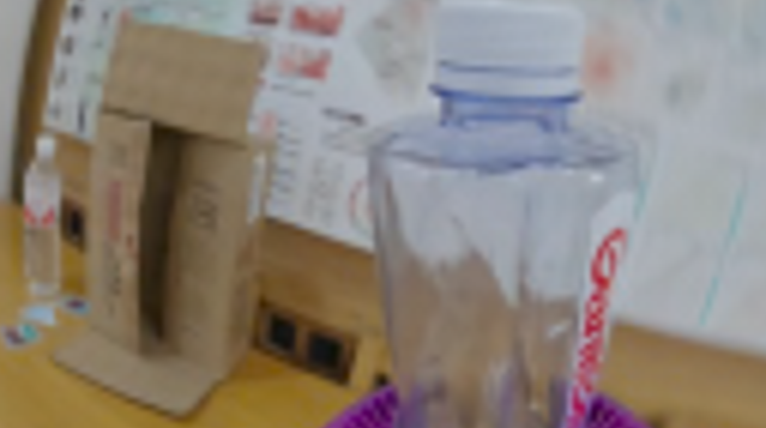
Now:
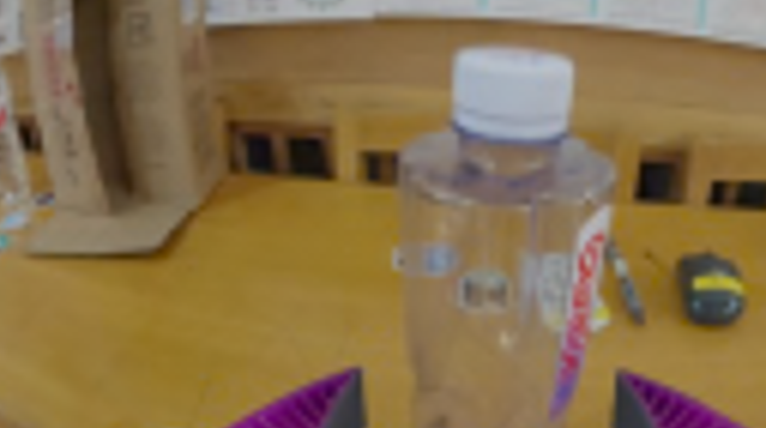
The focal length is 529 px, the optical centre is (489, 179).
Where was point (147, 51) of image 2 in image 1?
[208, 236]
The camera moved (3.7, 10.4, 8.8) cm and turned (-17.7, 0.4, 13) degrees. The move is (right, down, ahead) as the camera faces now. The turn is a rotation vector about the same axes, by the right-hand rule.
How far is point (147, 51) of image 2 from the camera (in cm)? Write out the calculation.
Same point in image 1: (208, 236)
Lens distortion: too large to triangulate
Depth ≈ 45.9 cm
